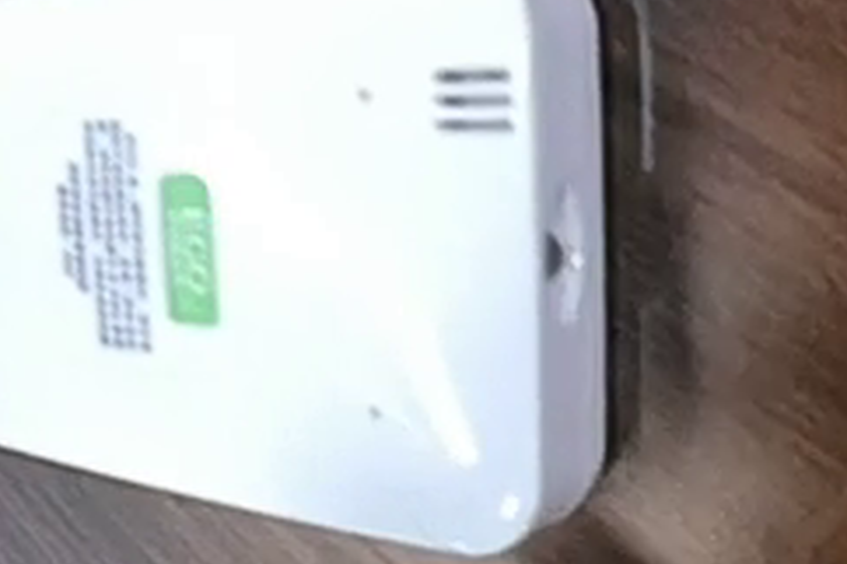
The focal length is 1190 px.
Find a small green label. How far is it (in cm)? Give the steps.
Position in the image: (187, 218)
Edge pixels: (185, 175), (194, 322)
Size in the image = √((194 − 185)² + (322 − 175)²) = 147 px
True size ≈ 1.5 cm
Depth = focal length × true size / size in the image = 1190 × 1.5 / 147 = 12.1 cm
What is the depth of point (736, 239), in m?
0.105
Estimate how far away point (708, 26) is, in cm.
10.5
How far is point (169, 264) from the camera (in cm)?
11.7
